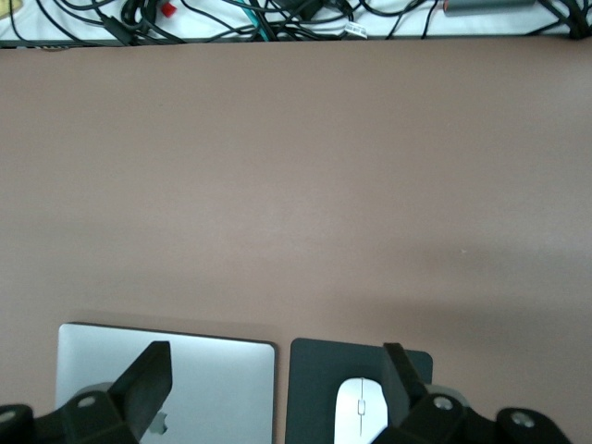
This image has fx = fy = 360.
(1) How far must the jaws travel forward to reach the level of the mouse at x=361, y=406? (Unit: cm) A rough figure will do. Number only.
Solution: 22
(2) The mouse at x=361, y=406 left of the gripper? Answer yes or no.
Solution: no
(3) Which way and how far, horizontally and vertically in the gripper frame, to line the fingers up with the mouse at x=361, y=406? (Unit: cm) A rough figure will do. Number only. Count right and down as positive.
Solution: (8, 16)
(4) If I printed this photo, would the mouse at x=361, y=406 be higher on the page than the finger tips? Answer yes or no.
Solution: no
